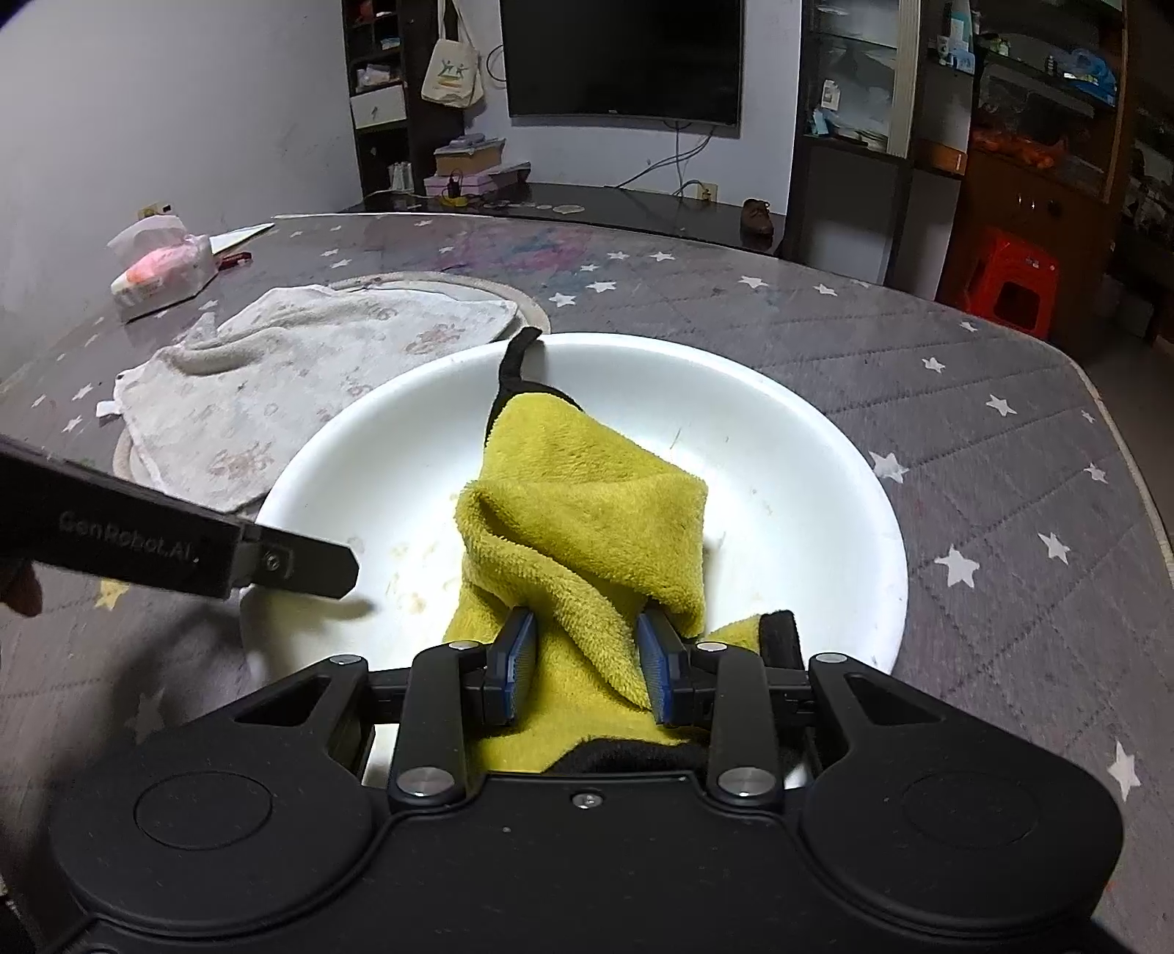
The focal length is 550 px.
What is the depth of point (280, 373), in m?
0.336
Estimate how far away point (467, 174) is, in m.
2.144
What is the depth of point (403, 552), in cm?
21.1
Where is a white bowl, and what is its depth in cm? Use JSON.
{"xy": [800, 525], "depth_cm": 20.2}
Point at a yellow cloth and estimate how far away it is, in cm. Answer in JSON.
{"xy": [577, 525], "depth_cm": 14.8}
